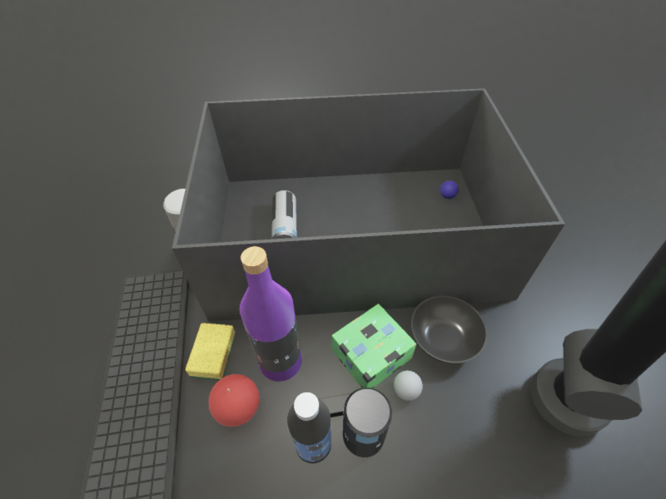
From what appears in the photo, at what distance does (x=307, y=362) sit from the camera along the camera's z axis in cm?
72.2

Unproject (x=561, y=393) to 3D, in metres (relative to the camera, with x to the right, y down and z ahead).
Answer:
(0.356, 0.225, 0.633)

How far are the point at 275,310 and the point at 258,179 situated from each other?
550mm

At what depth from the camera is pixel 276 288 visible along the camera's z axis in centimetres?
54.8

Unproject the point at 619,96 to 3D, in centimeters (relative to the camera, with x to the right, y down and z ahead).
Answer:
(88.9, -47.6, 126.2)

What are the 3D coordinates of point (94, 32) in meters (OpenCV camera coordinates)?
(-0.927, -0.846, 1.582)

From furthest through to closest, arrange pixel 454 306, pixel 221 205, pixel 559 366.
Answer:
pixel 221 205, pixel 454 306, pixel 559 366

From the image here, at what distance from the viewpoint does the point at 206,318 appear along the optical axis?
30.12 inches

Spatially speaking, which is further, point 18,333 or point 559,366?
point 18,333

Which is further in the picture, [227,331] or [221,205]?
[221,205]

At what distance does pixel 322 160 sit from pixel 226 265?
446mm

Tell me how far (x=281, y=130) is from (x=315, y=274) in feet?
1.31

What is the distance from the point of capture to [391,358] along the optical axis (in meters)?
0.66

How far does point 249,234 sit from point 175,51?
0.96 m

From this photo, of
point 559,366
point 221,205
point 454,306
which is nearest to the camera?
point 559,366

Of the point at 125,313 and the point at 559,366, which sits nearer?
the point at 559,366

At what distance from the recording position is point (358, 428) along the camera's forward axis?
0.54m

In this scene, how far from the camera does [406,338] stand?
0.69 metres

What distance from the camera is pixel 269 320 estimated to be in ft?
1.80

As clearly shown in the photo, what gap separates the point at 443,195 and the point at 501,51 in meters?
0.83

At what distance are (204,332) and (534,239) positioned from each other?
58.2cm

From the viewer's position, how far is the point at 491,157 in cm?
85.7

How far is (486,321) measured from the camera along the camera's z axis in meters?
0.77
